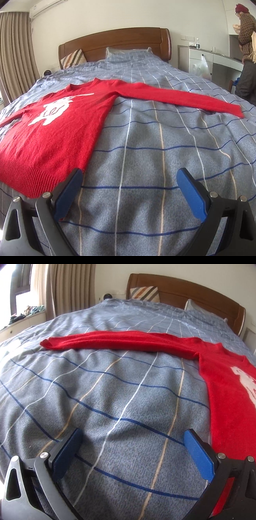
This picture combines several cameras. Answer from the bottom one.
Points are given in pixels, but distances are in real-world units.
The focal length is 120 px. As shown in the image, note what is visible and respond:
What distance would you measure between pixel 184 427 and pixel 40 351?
284mm

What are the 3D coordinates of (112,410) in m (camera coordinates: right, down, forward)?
(-0.015, 0.018, 0.115)

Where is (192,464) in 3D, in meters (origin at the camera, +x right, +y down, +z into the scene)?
(0.054, 0.061, 0.078)

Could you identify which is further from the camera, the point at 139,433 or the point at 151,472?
the point at 139,433

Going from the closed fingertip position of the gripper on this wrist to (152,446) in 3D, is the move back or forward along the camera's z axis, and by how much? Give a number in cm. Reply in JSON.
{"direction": "back", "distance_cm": 4.1}

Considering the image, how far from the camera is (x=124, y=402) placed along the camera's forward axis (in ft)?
0.406

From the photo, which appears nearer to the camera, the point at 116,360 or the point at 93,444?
the point at 93,444

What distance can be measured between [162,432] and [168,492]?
5.3 centimetres

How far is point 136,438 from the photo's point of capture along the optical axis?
9.4cm

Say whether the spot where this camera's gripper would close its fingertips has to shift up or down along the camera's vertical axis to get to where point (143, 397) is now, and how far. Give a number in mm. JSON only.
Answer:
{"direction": "up", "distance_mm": 32}

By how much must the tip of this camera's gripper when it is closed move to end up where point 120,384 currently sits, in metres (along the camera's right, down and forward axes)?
(-0.013, -0.047, 0.014)

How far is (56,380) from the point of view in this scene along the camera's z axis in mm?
137

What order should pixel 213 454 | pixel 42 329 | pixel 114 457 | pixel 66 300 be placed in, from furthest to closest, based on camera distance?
pixel 66 300
pixel 42 329
pixel 114 457
pixel 213 454

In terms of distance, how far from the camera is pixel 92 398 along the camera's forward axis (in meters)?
0.124

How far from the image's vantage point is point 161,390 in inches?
5.40

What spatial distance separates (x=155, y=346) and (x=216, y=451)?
0.187m

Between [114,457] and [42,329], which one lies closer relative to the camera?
[114,457]

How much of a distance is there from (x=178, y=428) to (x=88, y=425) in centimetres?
8.3

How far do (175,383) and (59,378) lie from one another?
5.97 inches

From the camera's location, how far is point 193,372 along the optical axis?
17.9cm

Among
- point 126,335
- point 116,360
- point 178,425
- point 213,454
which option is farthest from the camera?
point 126,335

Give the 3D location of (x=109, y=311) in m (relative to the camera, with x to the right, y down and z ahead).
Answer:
(-0.114, -0.470, 0.593)

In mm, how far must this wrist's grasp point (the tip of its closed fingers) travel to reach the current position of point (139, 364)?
91

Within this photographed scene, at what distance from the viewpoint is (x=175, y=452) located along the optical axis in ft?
0.281

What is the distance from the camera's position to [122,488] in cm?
6.5

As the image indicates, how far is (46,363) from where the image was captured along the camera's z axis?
0.166 meters

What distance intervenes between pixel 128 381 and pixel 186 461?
4.21 inches
